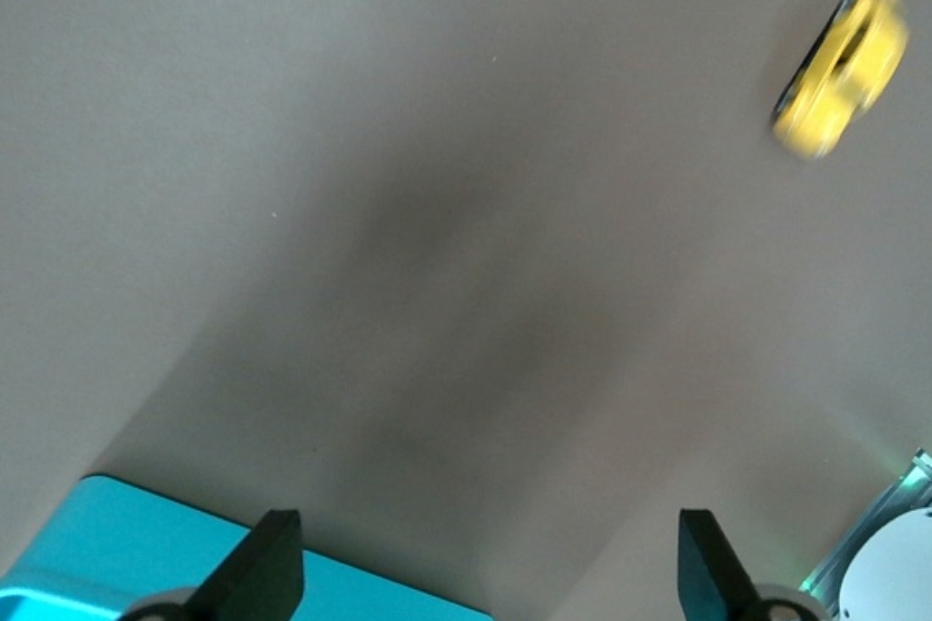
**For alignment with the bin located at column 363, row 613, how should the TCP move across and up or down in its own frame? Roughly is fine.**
4 inches to the left and 7 inches down

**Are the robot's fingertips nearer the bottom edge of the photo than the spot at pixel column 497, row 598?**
no

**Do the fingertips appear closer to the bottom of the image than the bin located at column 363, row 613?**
no

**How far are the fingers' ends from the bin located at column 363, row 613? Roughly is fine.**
11 inches

